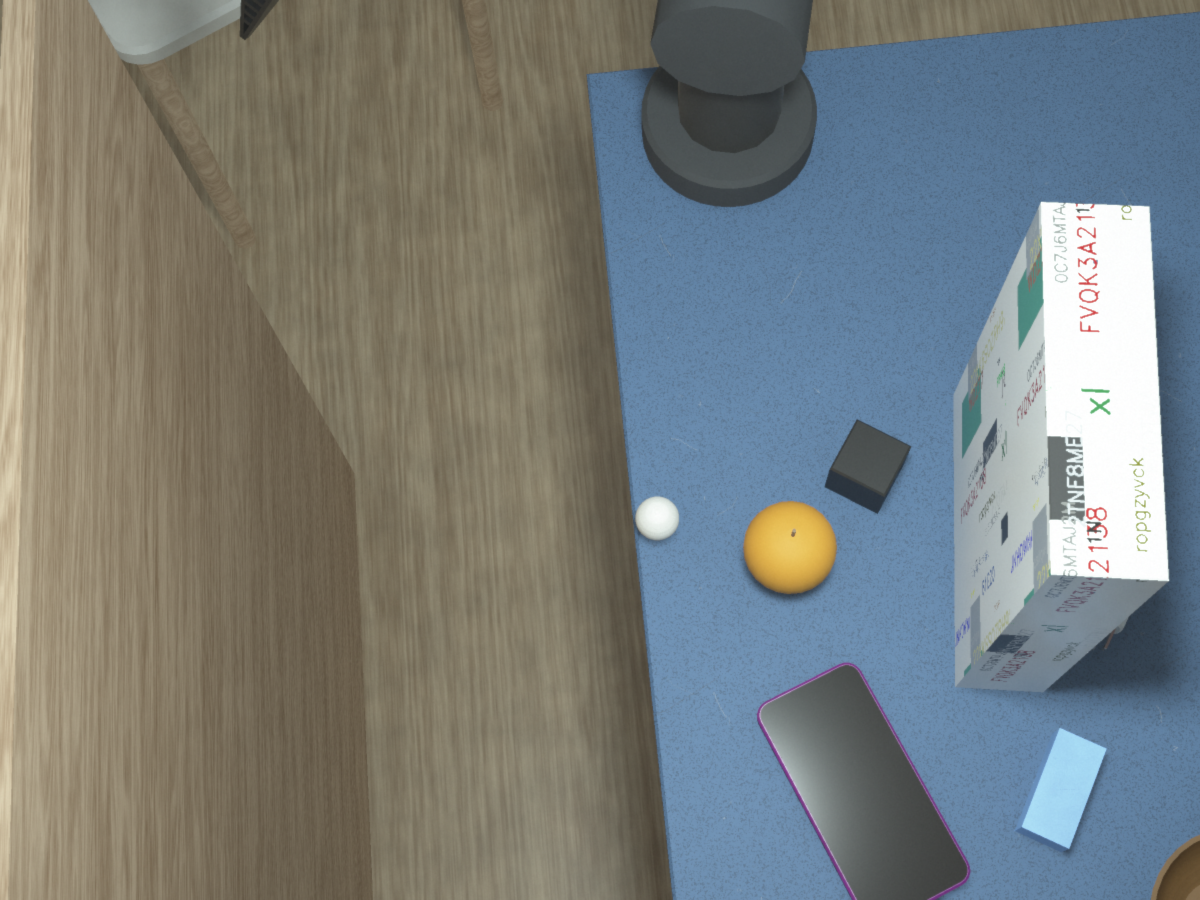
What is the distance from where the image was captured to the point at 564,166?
7.036 feet

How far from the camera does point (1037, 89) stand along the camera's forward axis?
118.2cm

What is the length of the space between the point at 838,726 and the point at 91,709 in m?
0.457

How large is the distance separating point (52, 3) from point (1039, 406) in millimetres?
649

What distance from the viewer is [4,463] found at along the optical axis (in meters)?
0.876

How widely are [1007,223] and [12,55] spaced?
0.671 meters

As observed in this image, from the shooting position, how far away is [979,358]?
1.007 m

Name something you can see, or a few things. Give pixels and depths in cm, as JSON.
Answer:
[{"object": "phone", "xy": [861, 789], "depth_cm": 100.9}, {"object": "block", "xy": [1060, 790], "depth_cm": 99.2}]

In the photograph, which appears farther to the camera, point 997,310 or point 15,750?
point 997,310

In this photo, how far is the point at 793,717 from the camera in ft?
3.367

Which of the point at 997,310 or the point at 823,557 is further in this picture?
the point at 823,557

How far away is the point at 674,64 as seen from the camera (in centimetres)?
101.3

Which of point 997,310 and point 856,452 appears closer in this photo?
point 997,310

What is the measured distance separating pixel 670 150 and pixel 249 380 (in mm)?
514

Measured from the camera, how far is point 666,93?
1153mm

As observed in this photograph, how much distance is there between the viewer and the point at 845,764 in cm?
101.5

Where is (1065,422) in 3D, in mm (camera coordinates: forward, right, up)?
(802, 232, 14)

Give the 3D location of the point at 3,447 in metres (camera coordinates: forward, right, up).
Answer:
(0.879, -0.325, 0.001)
